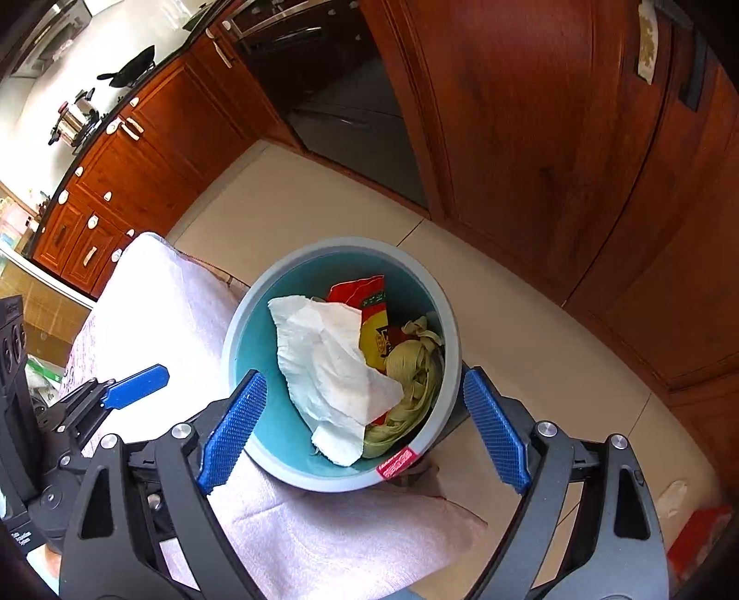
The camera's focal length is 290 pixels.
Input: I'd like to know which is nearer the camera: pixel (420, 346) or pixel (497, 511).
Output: pixel (420, 346)
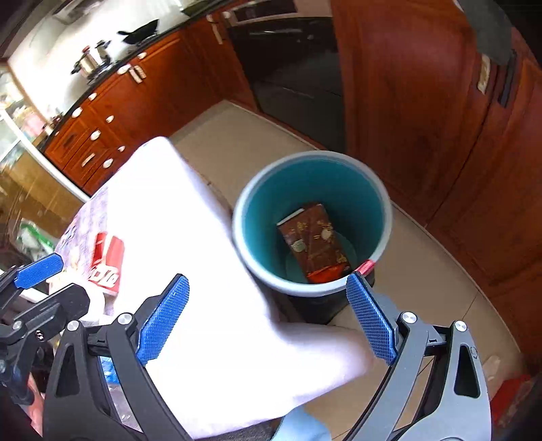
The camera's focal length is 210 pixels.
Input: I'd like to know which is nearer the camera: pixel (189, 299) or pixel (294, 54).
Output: pixel (189, 299)
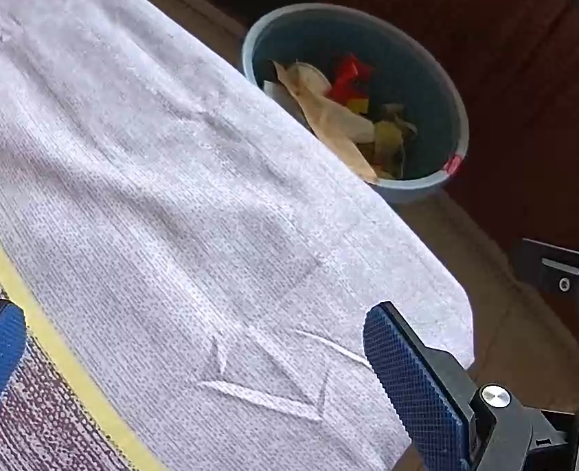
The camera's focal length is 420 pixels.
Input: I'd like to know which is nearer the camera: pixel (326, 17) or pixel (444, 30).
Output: pixel (326, 17)
